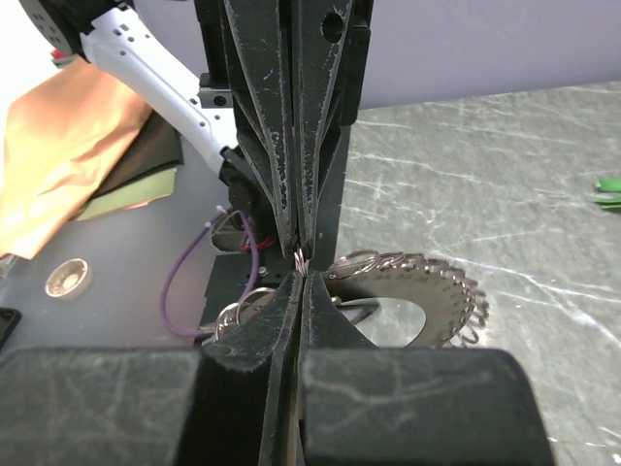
Q1. the depth at the spot at column 579, row 78, in centimeters?
A1. About 61.0 centimetres.

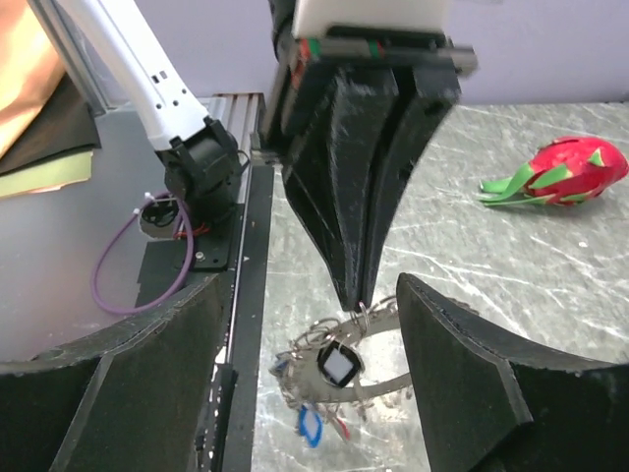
Q2. the depth at the spot at column 474, row 175, in centimeters?
A2. About 61.1 centimetres.

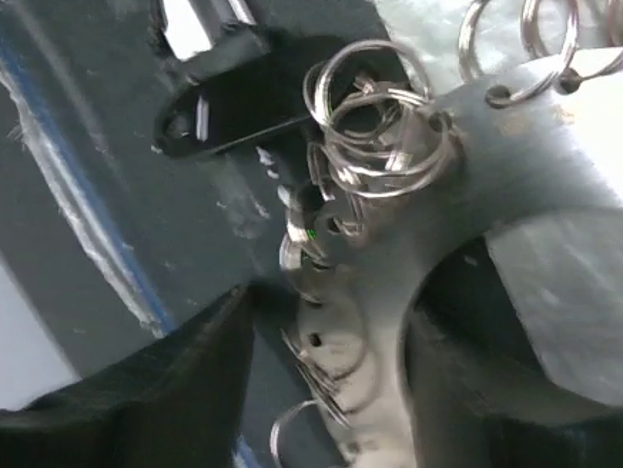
Q3. the depth at the spot at column 154, row 90, in centimeters?
A3. About 14.1 centimetres.

